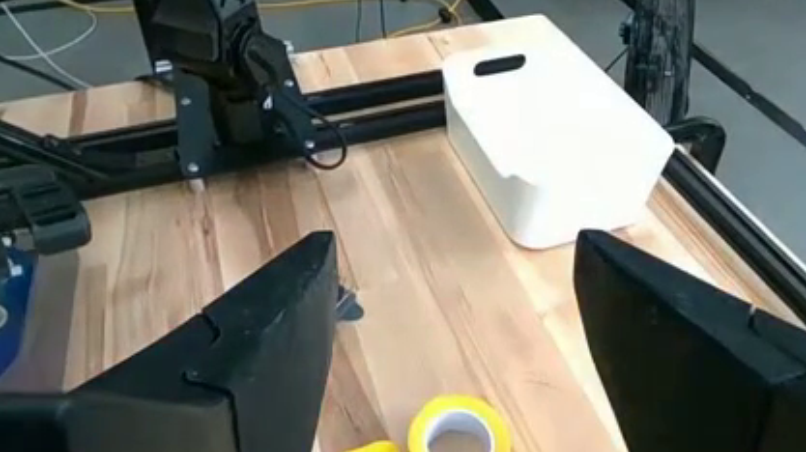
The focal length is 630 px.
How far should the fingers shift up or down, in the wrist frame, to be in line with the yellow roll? down by 233 millimetres
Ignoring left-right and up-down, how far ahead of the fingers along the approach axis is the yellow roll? 205 millimetres
